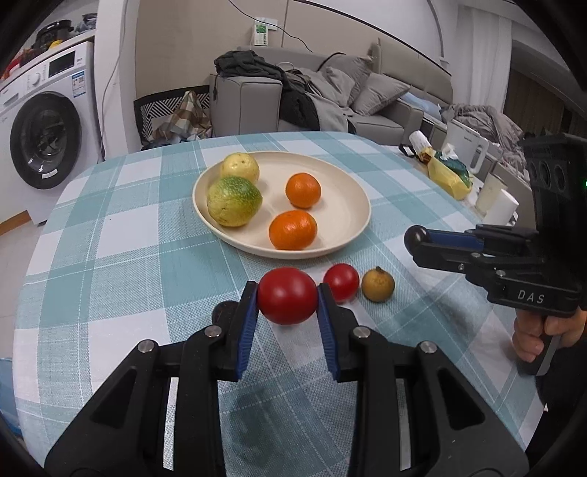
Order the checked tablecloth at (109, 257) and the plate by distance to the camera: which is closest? The checked tablecloth is in front.
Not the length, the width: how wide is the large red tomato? 3.0 centimeters, roughly.
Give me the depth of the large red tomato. Estimated at 10.3 centimeters.
